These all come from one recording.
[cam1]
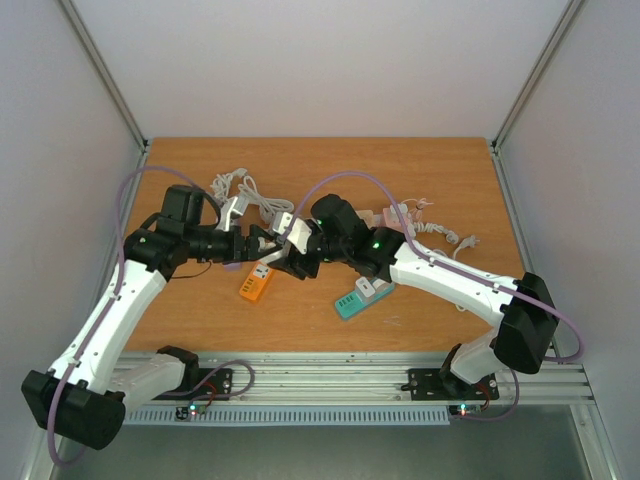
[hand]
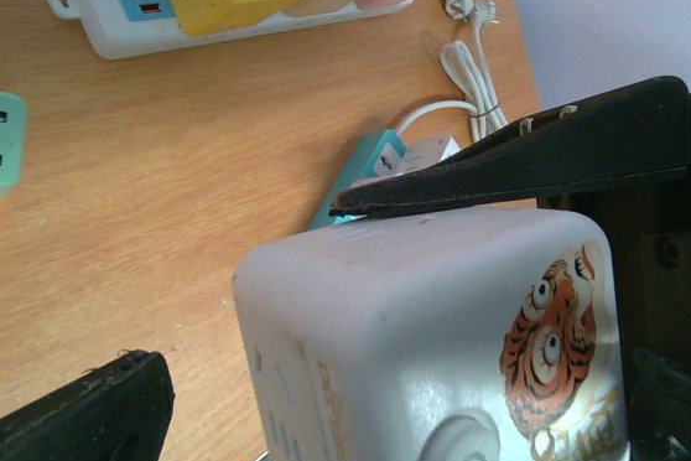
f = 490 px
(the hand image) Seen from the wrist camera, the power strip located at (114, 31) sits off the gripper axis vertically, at 43 millimetres up.
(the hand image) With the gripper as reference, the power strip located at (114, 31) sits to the left.
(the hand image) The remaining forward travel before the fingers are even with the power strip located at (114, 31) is 215 millimetres.
